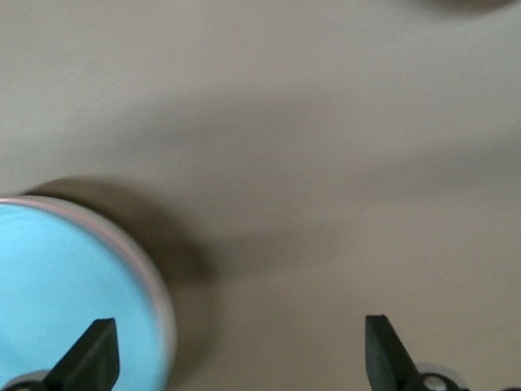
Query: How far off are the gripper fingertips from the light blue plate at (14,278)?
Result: 23.2 centimeters away.
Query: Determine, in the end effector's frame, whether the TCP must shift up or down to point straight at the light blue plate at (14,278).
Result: Move the gripper down.
